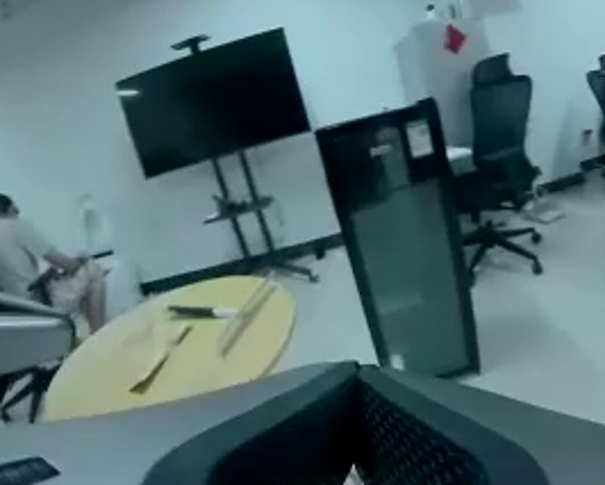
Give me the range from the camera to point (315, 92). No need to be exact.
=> 14 feet.
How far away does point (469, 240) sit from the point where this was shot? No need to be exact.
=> 10 feet.
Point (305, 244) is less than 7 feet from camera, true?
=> Nope.
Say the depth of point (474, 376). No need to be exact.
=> 6 feet.
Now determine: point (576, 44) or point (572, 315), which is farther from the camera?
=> Point (576, 44).
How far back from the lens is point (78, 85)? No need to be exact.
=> 13 feet.
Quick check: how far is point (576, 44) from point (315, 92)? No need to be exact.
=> 13 feet.
